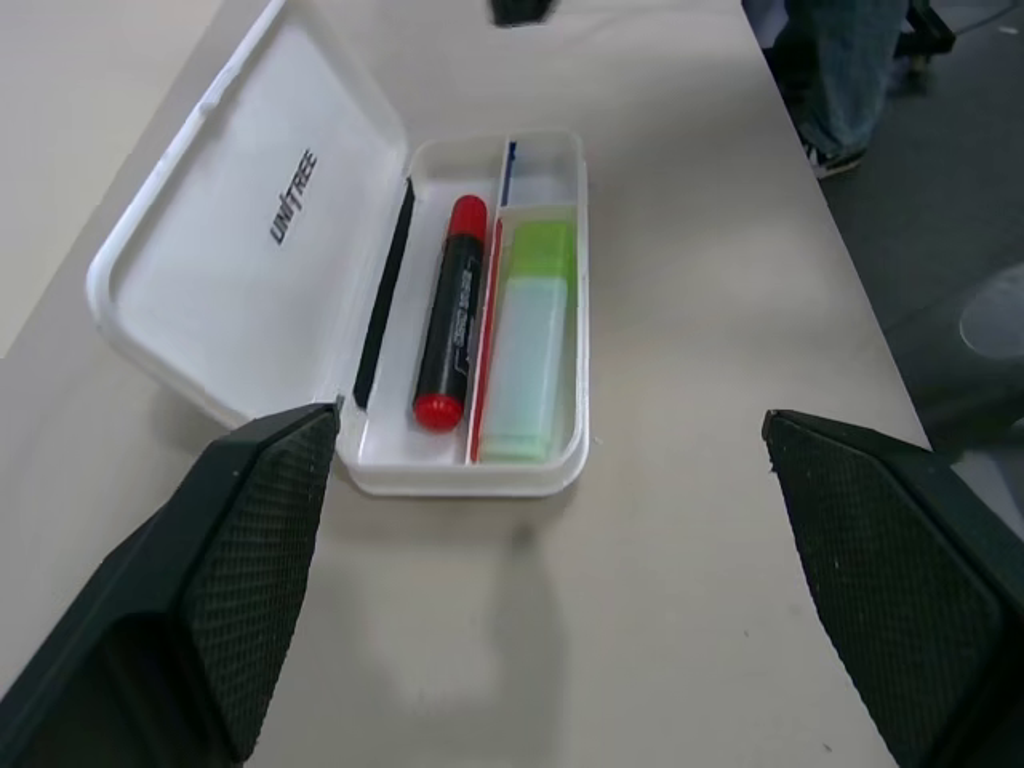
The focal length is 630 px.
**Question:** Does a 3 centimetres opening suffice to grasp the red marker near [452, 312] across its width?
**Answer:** Yes

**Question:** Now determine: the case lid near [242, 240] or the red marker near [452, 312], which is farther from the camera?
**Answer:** The red marker

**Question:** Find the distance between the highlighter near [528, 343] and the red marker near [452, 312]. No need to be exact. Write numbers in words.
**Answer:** Three centimetres

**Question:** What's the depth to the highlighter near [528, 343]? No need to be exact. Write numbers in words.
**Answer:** Twenty-two centimetres

